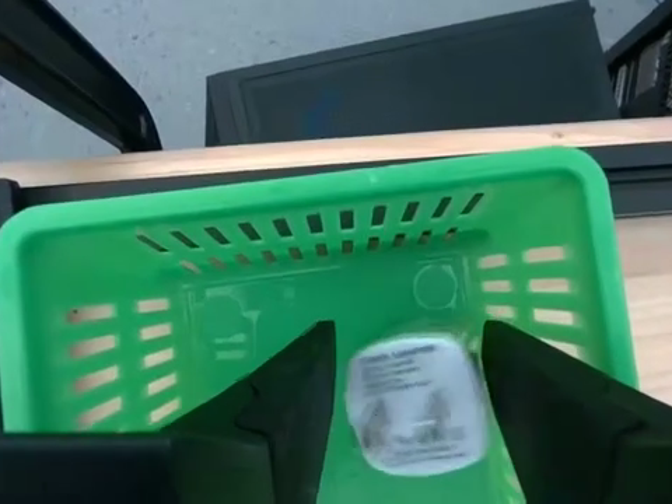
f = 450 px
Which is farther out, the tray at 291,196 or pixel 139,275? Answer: pixel 139,275
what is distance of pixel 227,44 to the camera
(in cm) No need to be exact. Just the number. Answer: 102
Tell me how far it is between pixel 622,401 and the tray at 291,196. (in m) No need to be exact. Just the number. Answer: 0.06
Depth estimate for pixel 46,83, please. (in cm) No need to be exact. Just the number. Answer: 16
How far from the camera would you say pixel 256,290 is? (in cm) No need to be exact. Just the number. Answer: 13
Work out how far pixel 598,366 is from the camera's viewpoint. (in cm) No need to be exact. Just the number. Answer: 9
